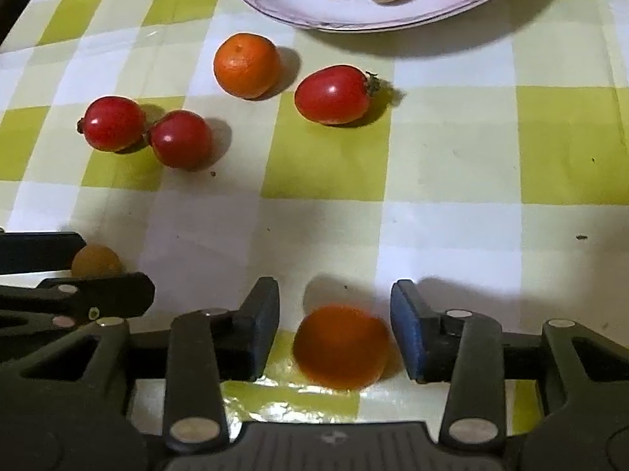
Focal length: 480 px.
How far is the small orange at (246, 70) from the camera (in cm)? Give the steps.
Actual span: about 3.2 cm
Opposite edges: (246, 33), (246, 98)
Apparent span = 98 - 33 = 65 px
Distance from the camera = focal length * actual span / apparent span = 480 * 3.2 / 65 = 23.6 cm
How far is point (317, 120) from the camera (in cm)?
21.0
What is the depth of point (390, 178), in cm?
19.8
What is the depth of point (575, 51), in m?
0.197
